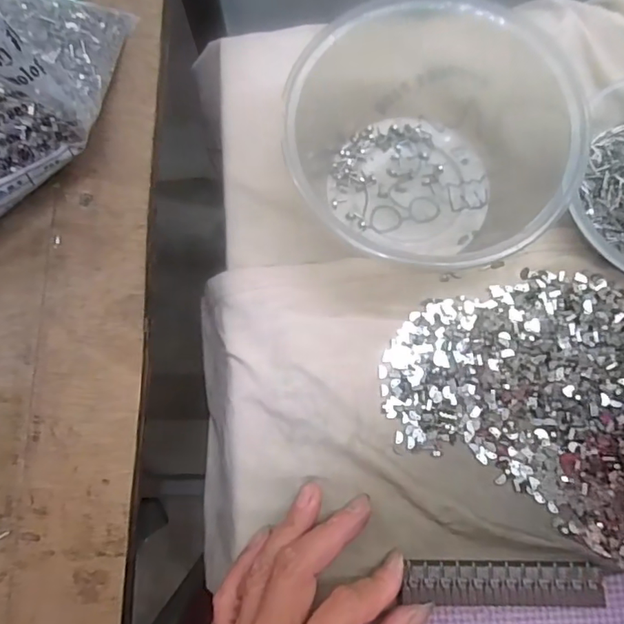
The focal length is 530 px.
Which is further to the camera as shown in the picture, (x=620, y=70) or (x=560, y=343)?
(x=620, y=70)

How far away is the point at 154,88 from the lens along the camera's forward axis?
0.293m

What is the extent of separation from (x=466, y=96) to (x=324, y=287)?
0.152 m

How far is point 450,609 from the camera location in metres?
0.279

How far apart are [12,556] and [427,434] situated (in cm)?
21.3

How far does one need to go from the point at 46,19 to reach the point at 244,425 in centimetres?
23.3

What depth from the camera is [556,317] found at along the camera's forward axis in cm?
29.1

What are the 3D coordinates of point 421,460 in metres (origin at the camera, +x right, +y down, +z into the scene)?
(0.058, 0.078, 0.287)

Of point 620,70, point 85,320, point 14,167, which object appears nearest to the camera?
point 14,167

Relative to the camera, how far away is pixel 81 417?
0.875 feet

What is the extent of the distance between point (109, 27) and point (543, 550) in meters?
0.358

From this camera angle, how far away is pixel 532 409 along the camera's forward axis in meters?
0.283

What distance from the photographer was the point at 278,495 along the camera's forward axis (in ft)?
0.942

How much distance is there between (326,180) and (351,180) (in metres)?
0.015

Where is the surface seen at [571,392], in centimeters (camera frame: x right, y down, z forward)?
(13.4, 4.1, 27.9)

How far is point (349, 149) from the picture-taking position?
326 millimetres

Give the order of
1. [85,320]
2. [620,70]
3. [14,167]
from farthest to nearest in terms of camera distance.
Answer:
[620,70], [85,320], [14,167]

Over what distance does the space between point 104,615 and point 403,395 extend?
7.02 inches

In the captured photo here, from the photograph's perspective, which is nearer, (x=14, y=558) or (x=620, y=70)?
(x=14, y=558)

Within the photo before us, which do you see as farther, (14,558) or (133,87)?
(133,87)

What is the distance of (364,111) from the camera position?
1.088ft

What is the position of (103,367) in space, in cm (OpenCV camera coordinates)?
(-10.6, 2.8, 26.9)

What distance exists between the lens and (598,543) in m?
0.278
